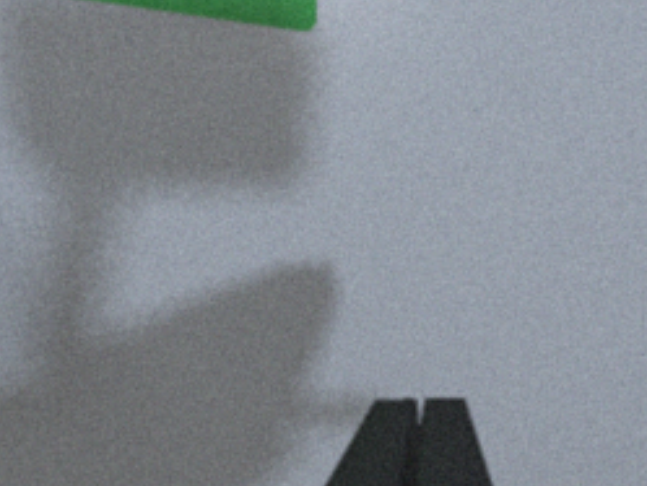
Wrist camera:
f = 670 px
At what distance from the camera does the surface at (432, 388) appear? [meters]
0.234 m
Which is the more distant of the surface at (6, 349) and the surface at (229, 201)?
The surface at (6, 349)
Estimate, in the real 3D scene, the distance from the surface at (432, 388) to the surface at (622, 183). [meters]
0.098 m
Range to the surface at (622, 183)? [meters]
0.185 m
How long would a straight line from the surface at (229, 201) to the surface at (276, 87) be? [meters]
0.038 m
